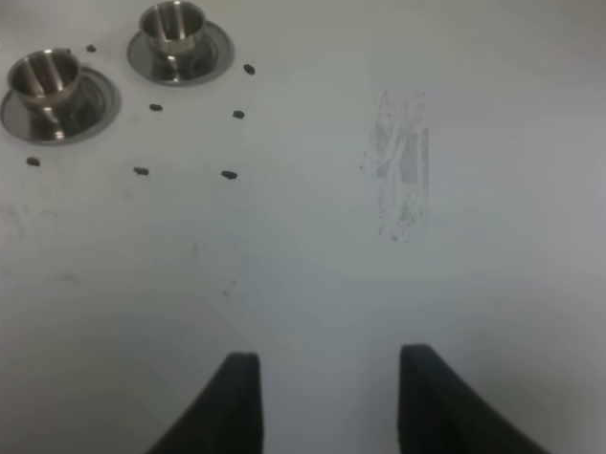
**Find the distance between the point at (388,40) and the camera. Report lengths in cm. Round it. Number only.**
57

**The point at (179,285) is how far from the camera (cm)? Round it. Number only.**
41

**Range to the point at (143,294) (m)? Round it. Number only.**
0.40

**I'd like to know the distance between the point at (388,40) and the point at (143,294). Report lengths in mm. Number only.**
339

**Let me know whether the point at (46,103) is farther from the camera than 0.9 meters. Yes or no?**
no

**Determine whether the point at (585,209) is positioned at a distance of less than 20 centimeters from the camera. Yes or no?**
no

